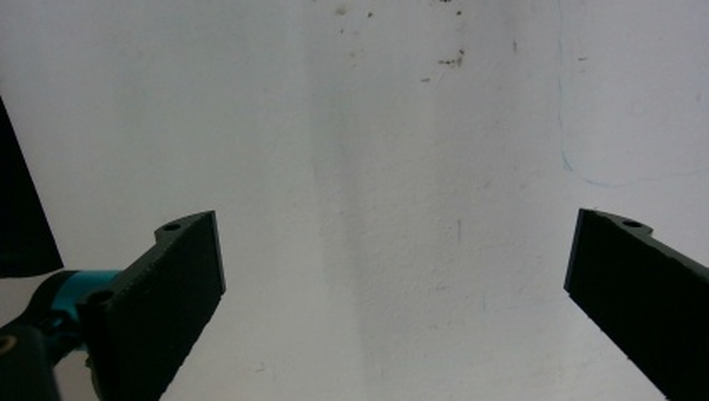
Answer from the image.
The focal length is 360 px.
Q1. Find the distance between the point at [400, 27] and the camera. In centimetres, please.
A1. roughly 19.1 cm

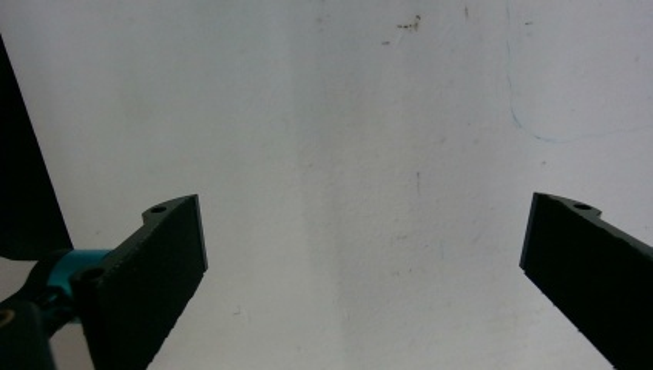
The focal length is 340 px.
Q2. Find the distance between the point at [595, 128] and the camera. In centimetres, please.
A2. roughly 21.8 cm

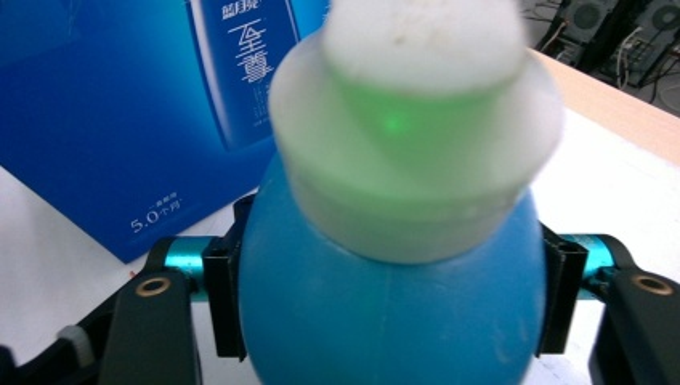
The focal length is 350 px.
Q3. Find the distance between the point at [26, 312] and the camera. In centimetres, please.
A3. roughly 21.5 cm

